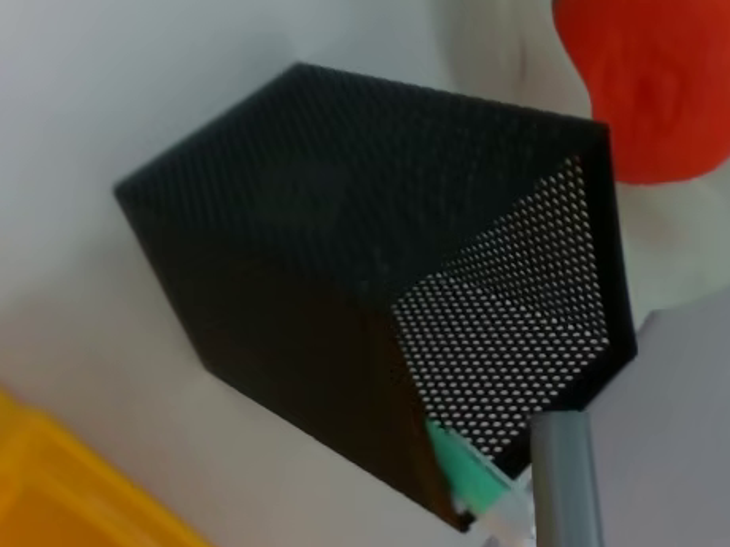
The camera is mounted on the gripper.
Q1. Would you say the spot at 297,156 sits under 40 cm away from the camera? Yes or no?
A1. Yes

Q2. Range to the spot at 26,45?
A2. 23 cm, roughly.

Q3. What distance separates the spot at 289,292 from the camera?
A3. 21 cm, roughly.

